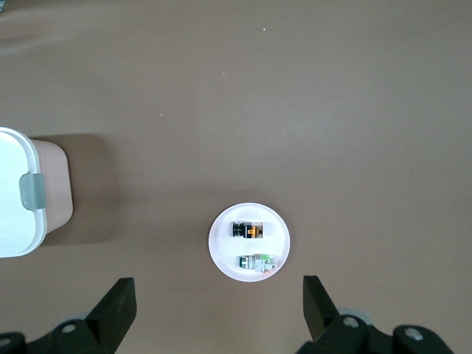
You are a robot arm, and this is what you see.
Depth of the orange switch seen at column 249, row 230 from the viewer?
(a) 63.1 cm
(b) 111.2 cm
(c) 195.7 cm
(a)
Does the spot at column 141, row 125 appear closer to the camera than the spot at column 48, row 176 in this picture?
(a) Yes
(b) No
(b)
how far away is the spot at column 455, row 223 from the camera in this shot
(a) 64.4 cm
(b) 44.4 cm
(a)
